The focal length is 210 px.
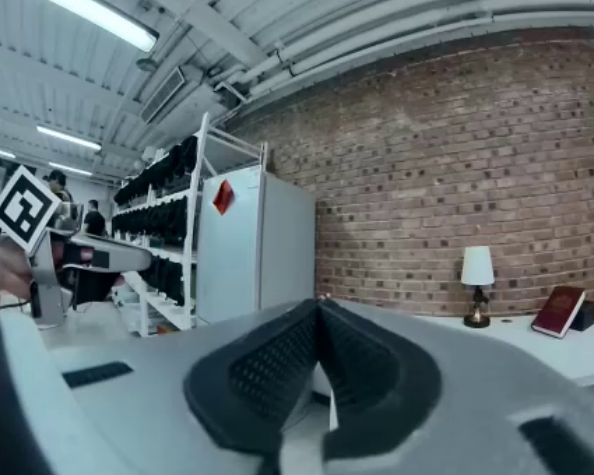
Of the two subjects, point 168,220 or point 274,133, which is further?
point 274,133

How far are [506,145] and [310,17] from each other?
170.3 cm

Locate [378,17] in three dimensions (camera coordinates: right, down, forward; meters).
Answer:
(0.471, -1.305, 0.788)

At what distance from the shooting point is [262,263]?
100.8cm

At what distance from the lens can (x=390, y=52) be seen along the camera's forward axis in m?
1.096

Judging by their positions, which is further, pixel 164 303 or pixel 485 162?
pixel 164 303

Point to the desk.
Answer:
[580,349]

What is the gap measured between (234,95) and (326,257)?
1.894 metres

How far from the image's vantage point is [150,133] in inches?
118.91

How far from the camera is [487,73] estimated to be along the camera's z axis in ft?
2.428

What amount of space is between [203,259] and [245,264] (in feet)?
1.237

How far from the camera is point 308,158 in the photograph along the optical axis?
60.72 inches

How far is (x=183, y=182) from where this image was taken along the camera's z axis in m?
1.600

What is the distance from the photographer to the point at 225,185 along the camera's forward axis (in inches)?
43.08

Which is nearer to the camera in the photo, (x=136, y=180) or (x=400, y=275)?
(x=400, y=275)

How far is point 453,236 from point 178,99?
2816 millimetres

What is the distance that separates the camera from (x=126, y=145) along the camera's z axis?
356.9 centimetres

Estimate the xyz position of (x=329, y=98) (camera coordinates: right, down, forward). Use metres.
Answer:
(0.245, -1.102, 1.435)
